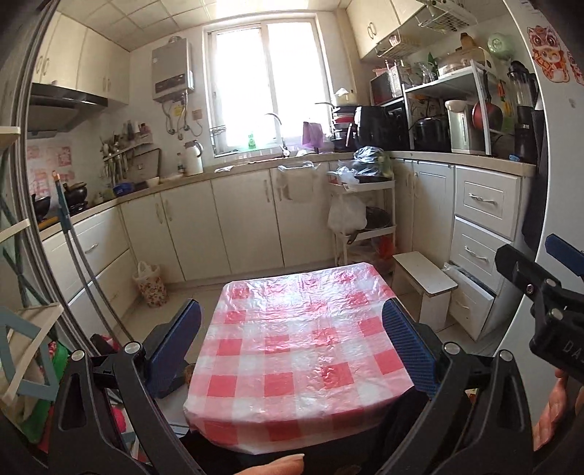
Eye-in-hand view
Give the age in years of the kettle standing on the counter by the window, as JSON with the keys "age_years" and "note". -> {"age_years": null, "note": "can't tell from the photo"}
What distance separates the checked worktop located at column 292, row 369 from the camera? Report lengths in m. -> 0.385 meters.
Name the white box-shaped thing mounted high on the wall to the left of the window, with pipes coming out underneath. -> a wall-mounted boiler
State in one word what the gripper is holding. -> Nothing
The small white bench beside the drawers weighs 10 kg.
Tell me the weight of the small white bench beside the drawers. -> 10 kg
